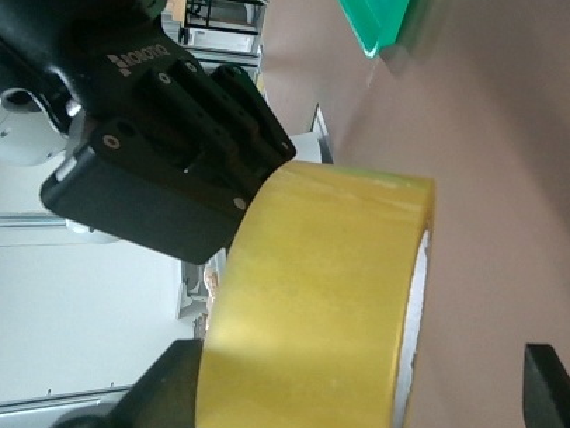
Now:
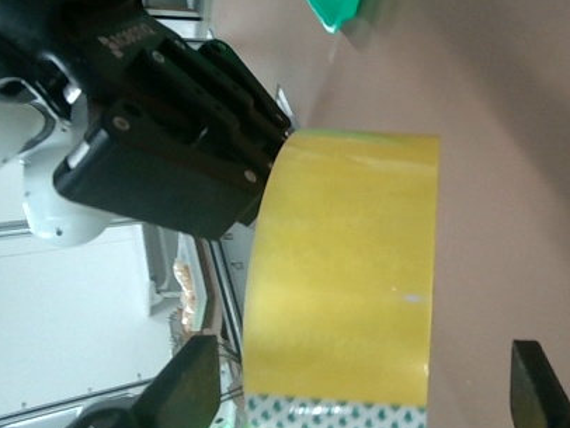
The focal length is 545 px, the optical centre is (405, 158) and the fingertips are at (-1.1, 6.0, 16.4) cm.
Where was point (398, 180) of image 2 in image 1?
[378, 222]
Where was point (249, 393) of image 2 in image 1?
out of view
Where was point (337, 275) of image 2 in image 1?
[302, 317]
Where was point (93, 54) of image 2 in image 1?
[98, 71]
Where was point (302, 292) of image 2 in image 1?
[264, 331]
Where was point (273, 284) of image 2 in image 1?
[235, 318]
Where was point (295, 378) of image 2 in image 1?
[248, 420]
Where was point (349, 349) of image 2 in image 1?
[305, 396]
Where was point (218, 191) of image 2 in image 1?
[204, 216]
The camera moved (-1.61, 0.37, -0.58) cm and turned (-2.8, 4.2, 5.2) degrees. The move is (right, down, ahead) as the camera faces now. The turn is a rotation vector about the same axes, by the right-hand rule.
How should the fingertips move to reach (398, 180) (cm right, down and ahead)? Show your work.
Match in image 1: (378, 222)
Lens distortion: small
With the camera's turn undone = (378, 222) rotated by (2.8, -4.2, -5.2) degrees = (343, 199)
Disparity in x = 343 - 398 = -55 px
Pixels from centre = 343 - 405 = -62 px
Depth = (focal length * move right - pixels from centre * move ahead) / disparity = (545 * (-1.61) - (-62) * (-0.58)) / (-55) = (-877.45 - 35.96) / (-55) = -913.41 / (-55) = 16.6 cm
Right of the camera = (x - centre x) * depth / focal length = (398 - 405) * 16.6 / 545 = -0.2 cm
Down from the camera = (y - centre y) * depth / focal length = (180 - 158) * 16.6 / 545 = 0.7 cm
Offset = (right, down, depth) - fingertips = (-0.2, 0.7, 16.6) - (-1.1, 6.0, 16.4) = (0.9, -5.3, 0.2) cm
If I closed now, would that point be between the fingertips? no
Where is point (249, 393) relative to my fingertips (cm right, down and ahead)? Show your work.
Match in image 1: out of view, so can't triangulate
Estimated depth ~ 14.6 cm
Right of the camera = (x - centre x) * depth / focal length = (249 - 405) * 14.6 / 545 = -4.2 cm
Down from the camera = (y - centre y) * depth / focal length = (393 - 158) * 14.6 / 545 = 6.3 cm
Offset = (right, down, depth) - fingertips = (-4.2, 6.3, 14.6) - (-1.1, 6.0, 16.4) = (-3.1, 0.3, -1.8) cm
If I closed now, would that point be between the fingertips? maybe
